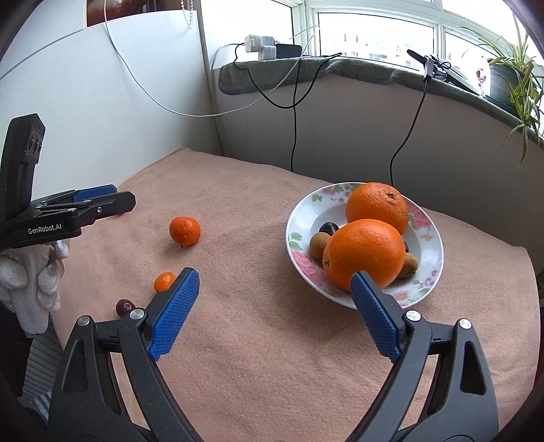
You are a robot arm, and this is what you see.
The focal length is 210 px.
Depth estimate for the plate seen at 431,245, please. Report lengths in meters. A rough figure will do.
0.18 m
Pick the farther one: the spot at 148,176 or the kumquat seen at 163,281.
the spot at 148,176
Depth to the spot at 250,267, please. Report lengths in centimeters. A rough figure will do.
22 cm
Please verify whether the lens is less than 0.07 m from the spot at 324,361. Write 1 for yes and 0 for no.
0
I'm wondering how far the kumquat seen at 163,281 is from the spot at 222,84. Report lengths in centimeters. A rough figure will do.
49 cm
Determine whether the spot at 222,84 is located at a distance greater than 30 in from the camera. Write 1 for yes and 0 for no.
0
